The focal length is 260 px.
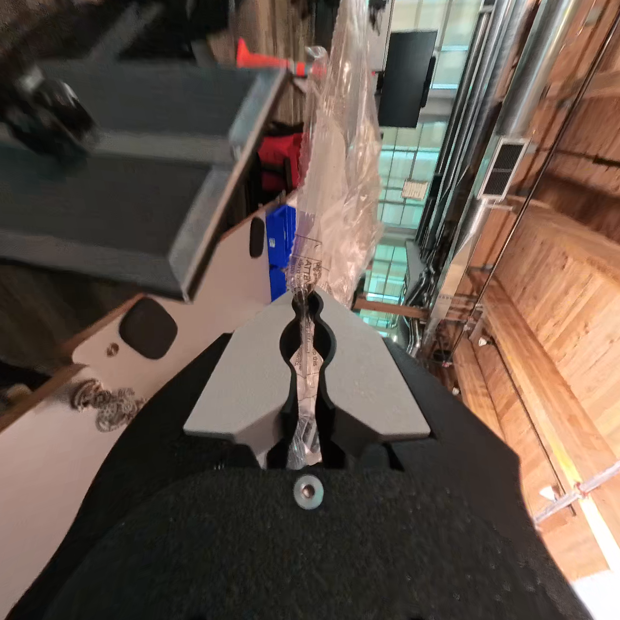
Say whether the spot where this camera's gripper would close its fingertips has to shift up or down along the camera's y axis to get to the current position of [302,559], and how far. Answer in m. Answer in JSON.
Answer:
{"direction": "down", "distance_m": 0.054}

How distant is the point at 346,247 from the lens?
147mm

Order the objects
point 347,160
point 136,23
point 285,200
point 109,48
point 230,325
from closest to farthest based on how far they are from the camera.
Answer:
point 347,160
point 109,48
point 136,23
point 230,325
point 285,200

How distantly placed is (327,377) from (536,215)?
4.16 metres

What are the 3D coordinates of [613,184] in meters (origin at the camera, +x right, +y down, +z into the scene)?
(2.943, -1.218, 2.526)

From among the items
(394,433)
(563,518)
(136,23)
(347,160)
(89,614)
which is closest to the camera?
(89,614)

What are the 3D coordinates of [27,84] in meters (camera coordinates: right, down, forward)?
(-0.213, -0.170, 0.196)

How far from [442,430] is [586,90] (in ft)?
14.09

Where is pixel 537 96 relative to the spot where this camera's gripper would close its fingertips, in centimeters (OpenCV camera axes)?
(260.1, -242.8, 282.2)

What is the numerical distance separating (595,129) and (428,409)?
15.157 feet

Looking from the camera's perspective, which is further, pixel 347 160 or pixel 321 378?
pixel 347 160

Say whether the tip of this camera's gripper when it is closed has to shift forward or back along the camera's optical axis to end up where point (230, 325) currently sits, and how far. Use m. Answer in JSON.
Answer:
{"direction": "forward", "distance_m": 1.017}

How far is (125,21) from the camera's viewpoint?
24.75 inches

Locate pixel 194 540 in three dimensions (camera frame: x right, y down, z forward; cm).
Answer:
(-1.9, 3.8, 4.3)

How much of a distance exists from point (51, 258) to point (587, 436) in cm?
340.9

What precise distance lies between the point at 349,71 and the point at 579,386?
3.61 metres

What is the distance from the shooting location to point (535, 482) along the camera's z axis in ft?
9.31

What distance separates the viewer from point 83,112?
0.698 ft

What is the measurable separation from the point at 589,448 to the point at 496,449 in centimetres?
322.3

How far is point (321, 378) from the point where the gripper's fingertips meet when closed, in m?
0.08

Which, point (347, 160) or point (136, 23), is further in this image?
point (136, 23)

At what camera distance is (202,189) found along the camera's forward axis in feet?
0.63

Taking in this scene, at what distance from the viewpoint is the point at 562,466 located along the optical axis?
208.1 centimetres

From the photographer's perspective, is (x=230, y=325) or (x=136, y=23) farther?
(x=230, y=325)

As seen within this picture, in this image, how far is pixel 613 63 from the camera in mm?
2749

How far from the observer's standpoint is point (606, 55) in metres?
2.87

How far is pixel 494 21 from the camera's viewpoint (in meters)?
4.69
